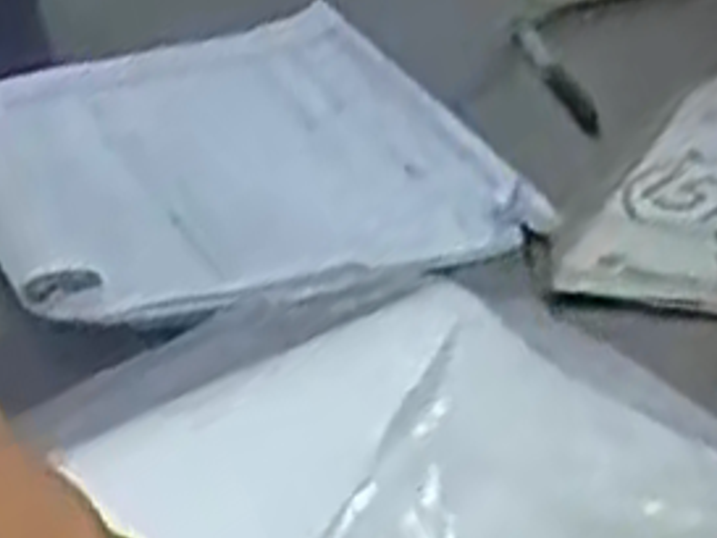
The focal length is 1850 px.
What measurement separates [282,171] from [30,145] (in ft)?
0.39

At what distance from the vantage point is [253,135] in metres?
0.83

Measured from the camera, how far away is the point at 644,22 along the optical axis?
970 millimetres

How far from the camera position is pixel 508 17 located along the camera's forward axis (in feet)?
2.96

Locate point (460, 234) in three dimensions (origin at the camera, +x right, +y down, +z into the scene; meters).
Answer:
(0.039, -0.013, 0.695)

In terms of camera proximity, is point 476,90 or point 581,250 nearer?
point 581,250

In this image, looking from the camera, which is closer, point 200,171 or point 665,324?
point 665,324

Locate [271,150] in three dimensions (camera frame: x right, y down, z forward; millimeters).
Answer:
(-38, -52, 813)

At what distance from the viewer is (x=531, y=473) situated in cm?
52.3

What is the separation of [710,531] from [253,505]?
0.21m

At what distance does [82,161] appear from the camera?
80.8 centimetres

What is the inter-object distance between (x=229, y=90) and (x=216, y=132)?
0.05 m

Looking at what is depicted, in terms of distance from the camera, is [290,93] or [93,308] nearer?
[93,308]

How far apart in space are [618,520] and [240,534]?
0.622 feet

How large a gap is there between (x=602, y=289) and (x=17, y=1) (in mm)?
685

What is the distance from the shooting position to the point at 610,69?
1.01 metres

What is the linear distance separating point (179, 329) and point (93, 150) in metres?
0.18

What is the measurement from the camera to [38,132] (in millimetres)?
844

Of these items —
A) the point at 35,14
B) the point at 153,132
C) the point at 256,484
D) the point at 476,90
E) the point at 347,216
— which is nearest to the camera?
the point at 256,484

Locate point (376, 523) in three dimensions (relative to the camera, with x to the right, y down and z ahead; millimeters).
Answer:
(4, 58, 421)

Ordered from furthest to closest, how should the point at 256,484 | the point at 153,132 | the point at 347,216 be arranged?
the point at 153,132 → the point at 347,216 → the point at 256,484

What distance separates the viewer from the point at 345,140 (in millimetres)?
811

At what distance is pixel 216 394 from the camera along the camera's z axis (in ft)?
2.19
